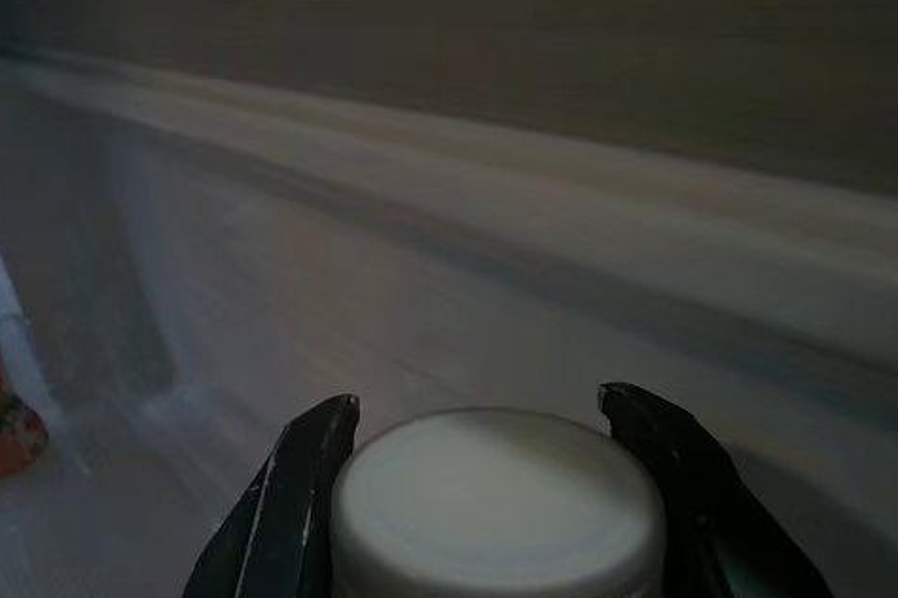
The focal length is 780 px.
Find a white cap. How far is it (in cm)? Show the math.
Location: (497, 536)
Opposite edges: (334, 571), (660, 571)
Apparent span = 660 − 334 = 326 px
True span ≈ 3.2 cm
Distance = focal length × true span ÷ apparent span = 780 × 3.2 ÷ 326 = 7.7 cm
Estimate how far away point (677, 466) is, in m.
0.081
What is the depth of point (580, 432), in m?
0.090
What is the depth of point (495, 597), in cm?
7.0
